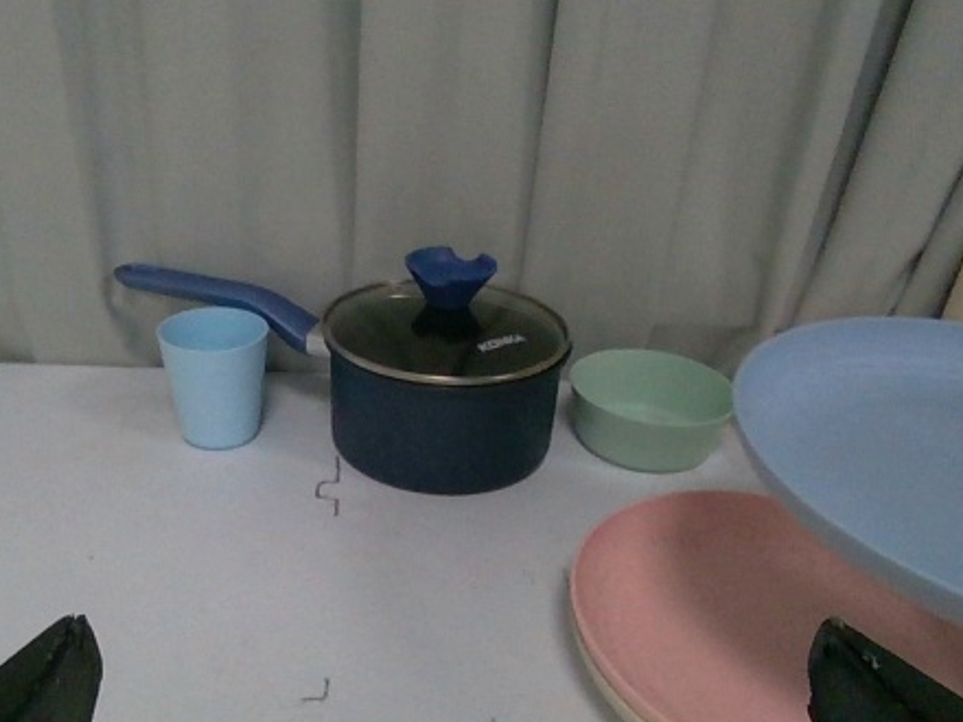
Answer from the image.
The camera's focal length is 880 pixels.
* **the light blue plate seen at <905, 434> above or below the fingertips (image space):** Above.
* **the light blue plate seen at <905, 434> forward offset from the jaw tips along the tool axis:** 11.8 inches.
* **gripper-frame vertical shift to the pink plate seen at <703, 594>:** 9.8 inches down.
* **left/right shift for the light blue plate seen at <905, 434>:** 10.5 inches to the right.
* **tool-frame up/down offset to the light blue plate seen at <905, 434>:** 5.7 inches down.
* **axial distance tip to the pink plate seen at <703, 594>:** 11.9 inches.
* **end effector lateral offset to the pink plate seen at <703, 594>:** 7.3 inches to the right.
